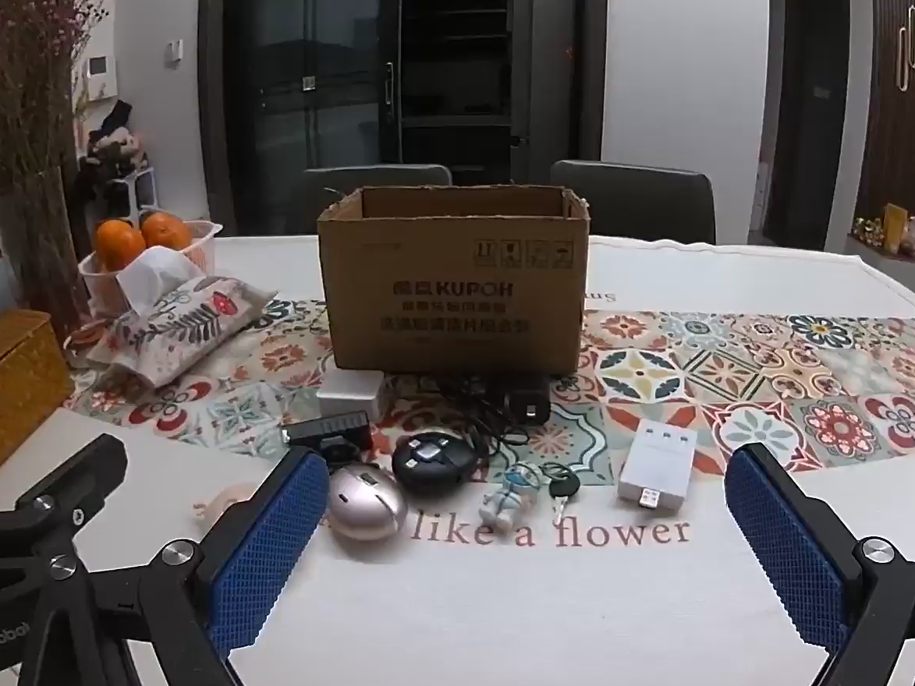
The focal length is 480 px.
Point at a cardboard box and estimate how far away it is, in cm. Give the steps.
Pixel: (437, 278)
Edge pixels: (323, 277), (585, 280)
Apparent span = √((585 − 323)² + (280 − 277)²) = 262 px
Real span ≈ 22.7 cm
Depth = focal length × real span ÷ apparent span = 480 × 22.7 ÷ 262 = 41.6 cm
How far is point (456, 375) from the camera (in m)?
0.437
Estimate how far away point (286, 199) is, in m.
1.763
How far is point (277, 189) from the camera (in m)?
1.740
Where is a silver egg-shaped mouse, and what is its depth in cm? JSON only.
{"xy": [368, 507], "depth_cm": 26.2}
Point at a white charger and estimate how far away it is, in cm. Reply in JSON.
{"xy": [654, 479], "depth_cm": 30.4}
